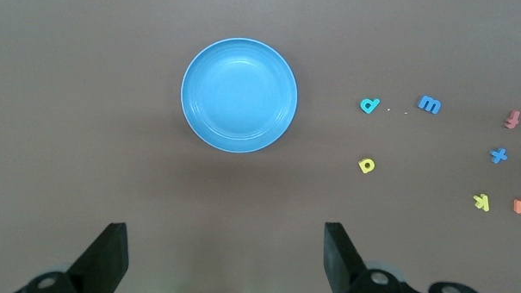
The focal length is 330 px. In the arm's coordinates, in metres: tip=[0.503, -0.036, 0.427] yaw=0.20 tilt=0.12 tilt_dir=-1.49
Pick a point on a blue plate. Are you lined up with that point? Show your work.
Blue plate: pixel (238, 93)
Going straight down, the gripper lands at: (245, 88)
Error right in the image ≈ -0.012 m
Error up in the image ≈ -0.009 m
Image right, in the arm's axes = (cos(yaw), sin(yaw)) = (cos(0.20), sin(0.20)) = (0.980, 0.199)
Image up, in the arm's axes = (-sin(yaw), cos(yaw)) = (-0.199, 0.980)
Move = error right * image right + error up * image up = -0.012 * (0.980, 0.199) + (-0.009) * (-0.199, 0.980) = (-0.010, -0.011) m
New position = tip + move = (0.503, -0.036) + (-0.010, -0.011) = (0.493, -0.047) m
Length of the move = sqrt((-0.010)^2 + (-0.011)^2) = 0.015 m
Lined up (within 0.02 m)? 0.015 < 0.02, so yes
